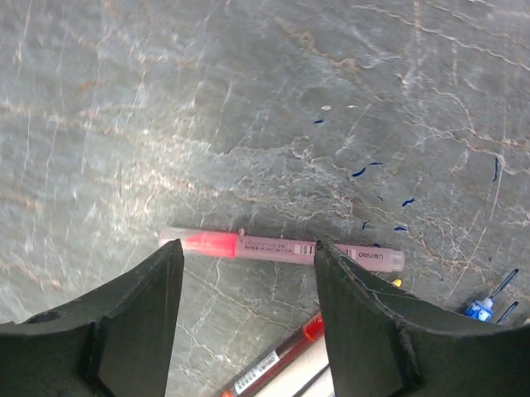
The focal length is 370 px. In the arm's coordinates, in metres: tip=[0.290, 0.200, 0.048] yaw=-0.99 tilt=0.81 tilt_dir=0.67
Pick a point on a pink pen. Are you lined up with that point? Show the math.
Pink pen: pixel (280, 248)
Spot straight below the gripper: (257, 232)
Gap right in the picture ≈ 0.013 m
Gap up in the picture ≈ -0.008 m
Picture right, in the arm's axes = (cos(yaw), sin(yaw)) = (cos(-0.99), sin(-0.99)) = (0.549, -0.836)
Picture up, in the arm's axes = (-sin(yaw), cos(yaw)) = (0.836, 0.549)
Move = gap right × picture right + gap up × picture up = 0.013 × (0.549, -0.836) + (-0.008) × (0.836, 0.549) = (0.000, -0.015) m
Goal = tip + move = (0.290, 0.200) + (0.000, -0.015) = (0.290, 0.185) m
Length of the move = √(0.000² + (-0.015)²) = 0.015 m
Lined up (within 0.02 m)? 0.015 < 0.02, so yes
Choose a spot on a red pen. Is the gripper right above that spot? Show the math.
Red pen: pixel (278, 354)
Spot straight below the gripper: (257, 232)
Gap right in the picture ≈ 0.011 m
Gap up in the picture ≈ -0.065 m
Picture right, in the arm's axes = (cos(yaw), sin(yaw)) = (cos(-0.99), sin(-0.99)) = (0.549, -0.836)
Picture up, in the arm's axes = (-sin(yaw), cos(yaw)) = (0.836, 0.549)
Move = gap right × picture right + gap up × picture up = 0.011 × (0.549, -0.836) + (-0.065) × (0.836, 0.549) = (-0.048, -0.045) m
Goal = tip + move = (0.290, 0.200) + (-0.048, -0.045) = (0.242, 0.155) m
Length of the move = √((-0.048)² + (-0.045)²) = 0.066 m
Lined up (within 0.02 m)? 0.066 ≥ 0.02, so no
